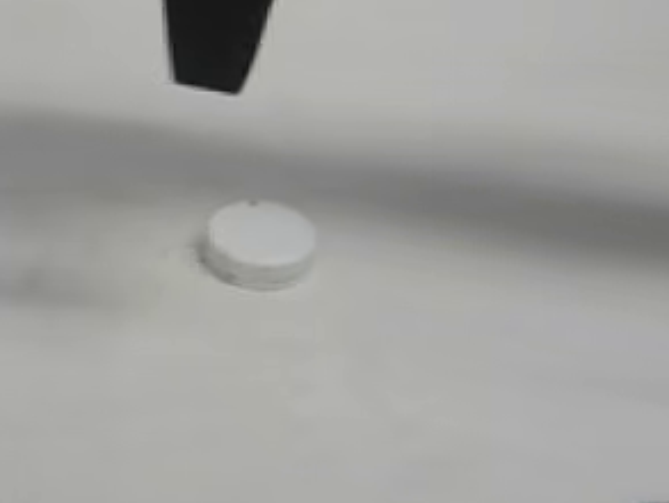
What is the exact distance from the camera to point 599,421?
0.373m

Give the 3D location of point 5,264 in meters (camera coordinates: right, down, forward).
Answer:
(-0.118, 0.004, 0.393)

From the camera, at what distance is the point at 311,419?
35.0 centimetres

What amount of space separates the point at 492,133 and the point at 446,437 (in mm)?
205

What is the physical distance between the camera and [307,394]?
35.9 centimetres

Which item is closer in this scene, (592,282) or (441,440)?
(441,440)

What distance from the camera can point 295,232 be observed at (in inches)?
16.77

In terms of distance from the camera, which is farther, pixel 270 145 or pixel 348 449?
pixel 270 145

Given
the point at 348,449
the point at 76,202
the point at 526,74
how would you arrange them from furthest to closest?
the point at 526,74 > the point at 76,202 > the point at 348,449

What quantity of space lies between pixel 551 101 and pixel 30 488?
1.110ft

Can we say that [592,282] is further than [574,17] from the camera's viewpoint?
No

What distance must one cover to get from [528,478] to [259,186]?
0.563 ft

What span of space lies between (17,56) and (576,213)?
26.4 centimetres

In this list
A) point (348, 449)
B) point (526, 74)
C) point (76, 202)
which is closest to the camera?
point (348, 449)

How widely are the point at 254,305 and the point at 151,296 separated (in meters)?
0.036

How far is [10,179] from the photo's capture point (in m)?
0.436

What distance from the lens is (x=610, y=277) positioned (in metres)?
0.442

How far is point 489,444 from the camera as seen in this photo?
35.5cm

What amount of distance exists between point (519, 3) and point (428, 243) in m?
0.255

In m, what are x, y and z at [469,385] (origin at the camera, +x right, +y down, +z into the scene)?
(0.044, 0.044, 0.377)

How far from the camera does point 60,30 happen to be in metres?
0.548

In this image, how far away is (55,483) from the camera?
0.314 m

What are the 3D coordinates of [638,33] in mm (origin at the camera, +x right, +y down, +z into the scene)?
(164, -119, 633)
